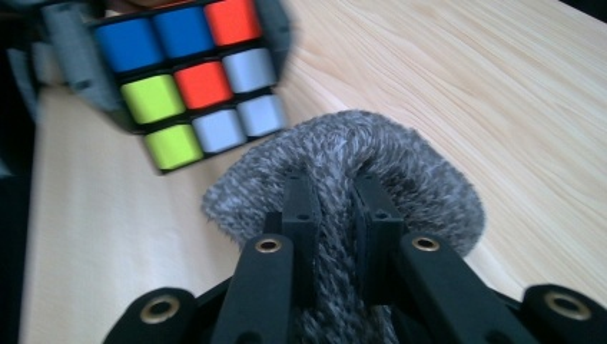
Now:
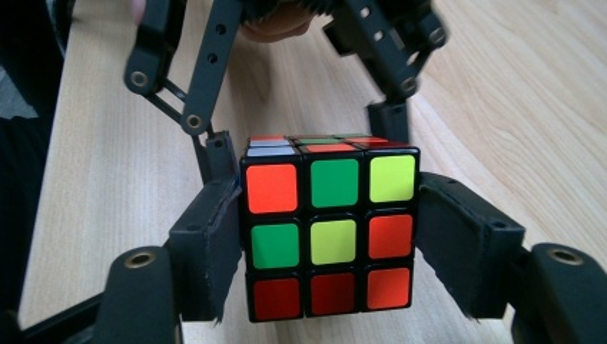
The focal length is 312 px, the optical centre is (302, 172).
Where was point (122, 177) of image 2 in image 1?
[99, 190]
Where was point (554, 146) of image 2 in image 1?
[438, 112]
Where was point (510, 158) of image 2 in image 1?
[403, 125]
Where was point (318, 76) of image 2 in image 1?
hidden
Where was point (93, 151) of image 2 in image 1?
[74, 176]
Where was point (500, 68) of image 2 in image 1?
[393, 63]
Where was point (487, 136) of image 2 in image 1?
[385, 113]
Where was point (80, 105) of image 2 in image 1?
[60, 145]
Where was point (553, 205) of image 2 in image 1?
[438, 152]
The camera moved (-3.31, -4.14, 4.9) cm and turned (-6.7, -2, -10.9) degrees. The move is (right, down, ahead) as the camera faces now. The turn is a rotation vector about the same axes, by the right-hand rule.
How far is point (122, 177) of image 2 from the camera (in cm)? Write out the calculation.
Match in image 1: (99, 190)
Lens distortion: small
Corrected for the turn = (99, 190) rotated by (6.7, 2, 10.9) degrees = (116, 117)
Disparity in y = 117 − 177 = -60 px
Pixels from centre = 117 − 172 = -55 px
Depth = (focal length × move down − pixels from centre × move ahead) ÷ disparity = (312 × (-4.14) − (-55) × 4.9) ÷ (-60) = (-1291.68 − (-269.5)) ÷ (-60) = -1022.18 ÷ (-60) = 17.0 cm
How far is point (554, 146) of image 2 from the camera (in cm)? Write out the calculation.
Match in image 1: (438, 112)
Lens distortion: small
Corrected for the turn = (438, 112) rotated by (6.7, 2, 10.9) degrees = (468, 101)
Disparity in x = 468 − 554 = -86 px
Pixels from centre = 468 − 302 = 166 px
Depth = (focal length × move right − pixels from centre × move ahead) ÷ disparity = (312 × (-3.31) − 166 × 4.9) ÷ (-86) = (-1032.72 − 813.4) ÷ (-86) = -1846.12 ÷ (-86) = 21.5 cm
